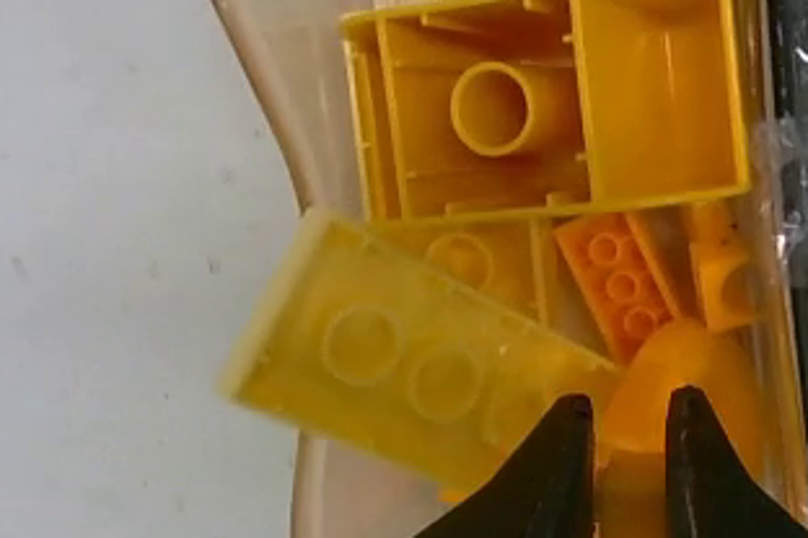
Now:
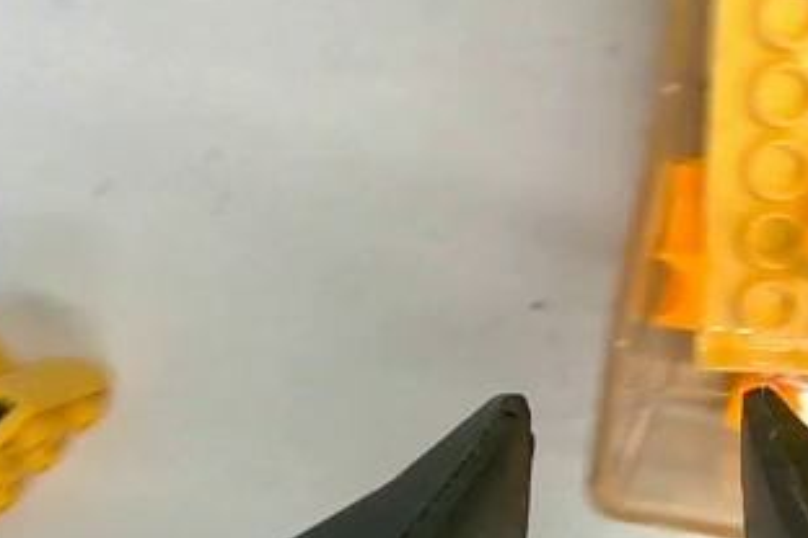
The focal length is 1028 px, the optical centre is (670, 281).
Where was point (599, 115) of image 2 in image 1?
[217, 335]
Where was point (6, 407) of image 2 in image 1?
out of view
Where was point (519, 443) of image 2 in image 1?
on the gripper
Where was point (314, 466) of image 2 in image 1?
out of view
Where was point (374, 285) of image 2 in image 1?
out of view
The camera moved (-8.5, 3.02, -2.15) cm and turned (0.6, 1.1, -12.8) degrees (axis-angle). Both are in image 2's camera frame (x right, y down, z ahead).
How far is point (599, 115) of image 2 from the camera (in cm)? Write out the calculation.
Same point in image 1: (217, 335)
Lens distortion: small
Without the rotation = (217, 335) rotated by (-0.6, -1.1, 12.8) degrees = (191, 241)
Disparity in x = 191 - 599 = -408 px
Pixels from centre = 191 - 670 = -479 px
Depth = (focal length * move right - pixels from centre * move ahead) / disparity = (1028 * (-8.5) - (-479) * (-2.15)) / (-408) = (-8738 - 1029.85) / (-408) = -9767.85 / (-408) = 23.9 cm
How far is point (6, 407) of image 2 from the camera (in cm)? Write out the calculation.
Same point in image 1: out of view, so can't triangulate
Depth by eye: about 22.3 cm
